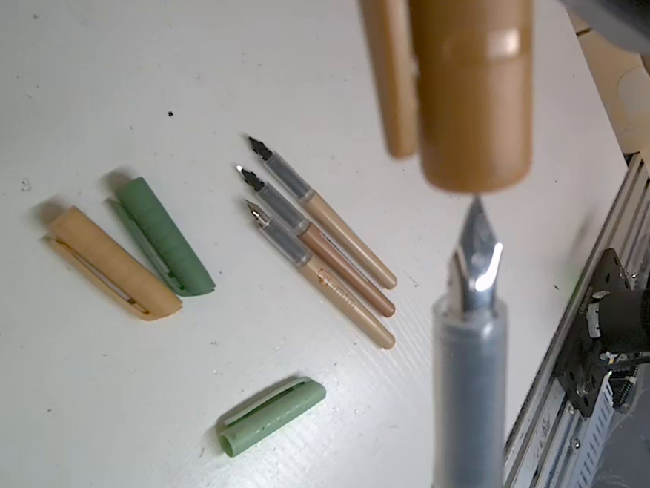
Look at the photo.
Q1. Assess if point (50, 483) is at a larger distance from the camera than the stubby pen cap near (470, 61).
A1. Yes.

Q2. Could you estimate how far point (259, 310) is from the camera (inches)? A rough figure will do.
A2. About 12 in.

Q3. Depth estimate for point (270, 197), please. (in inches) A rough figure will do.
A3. Roughly 12 in from the viewpoint.

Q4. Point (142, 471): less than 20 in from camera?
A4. Yes.

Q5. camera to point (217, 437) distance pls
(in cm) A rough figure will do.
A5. Its depth is about 27 cm.

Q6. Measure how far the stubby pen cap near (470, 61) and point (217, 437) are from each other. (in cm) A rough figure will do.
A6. About 26 cm apart.

